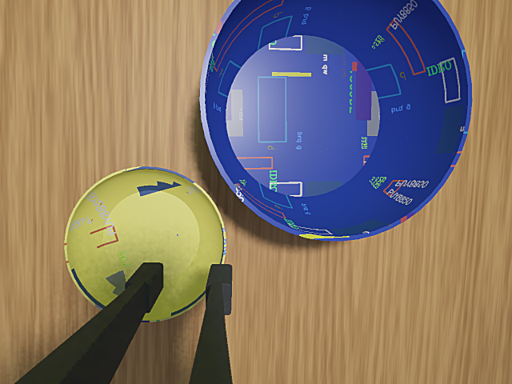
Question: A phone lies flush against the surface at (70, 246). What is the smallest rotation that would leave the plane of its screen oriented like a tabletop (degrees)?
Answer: 75

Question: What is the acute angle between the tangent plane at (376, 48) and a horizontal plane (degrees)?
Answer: 65

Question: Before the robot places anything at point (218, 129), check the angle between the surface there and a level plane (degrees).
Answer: 66

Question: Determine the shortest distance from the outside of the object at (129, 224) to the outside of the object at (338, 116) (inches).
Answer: 0.6

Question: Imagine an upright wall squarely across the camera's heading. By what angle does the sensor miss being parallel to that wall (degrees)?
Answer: 78

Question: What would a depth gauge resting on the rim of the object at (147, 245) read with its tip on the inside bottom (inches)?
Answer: 0.9

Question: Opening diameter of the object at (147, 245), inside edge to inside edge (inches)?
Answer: 3.6

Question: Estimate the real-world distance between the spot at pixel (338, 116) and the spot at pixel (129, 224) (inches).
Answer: 6.3

